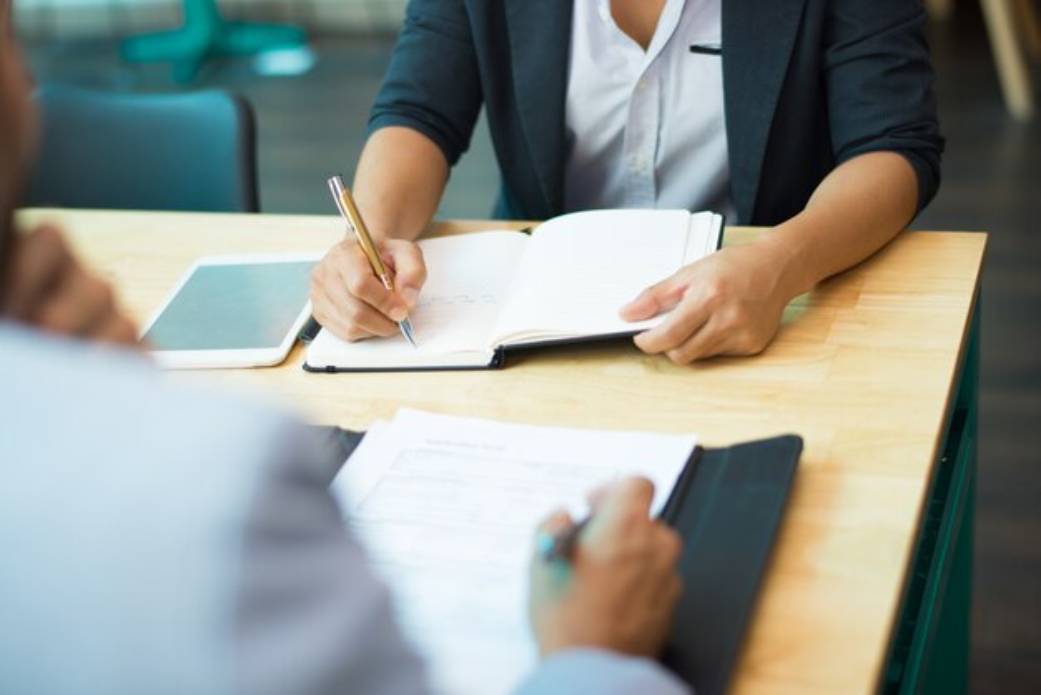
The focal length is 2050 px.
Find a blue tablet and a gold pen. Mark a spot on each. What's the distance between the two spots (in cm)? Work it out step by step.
Blue tablet: pixel (233, 311), depth: about 151.2 cm
Gold pen: pixel (366, 243), depth: about 141.8 cm
Offset across the image: about 11.5 cm
Depth offset = 151.2 - 141.8 = 9.4 cm
Total distance = sqrt(offset across the image^2 + depth offset^2) = sqrt(11.5^2 + 9.4^2) = 14.9 cm
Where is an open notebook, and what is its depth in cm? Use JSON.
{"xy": [531, 286], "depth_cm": 142.7}
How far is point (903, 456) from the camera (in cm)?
124.7
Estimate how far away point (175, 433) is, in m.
0.860
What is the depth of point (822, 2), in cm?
157.6
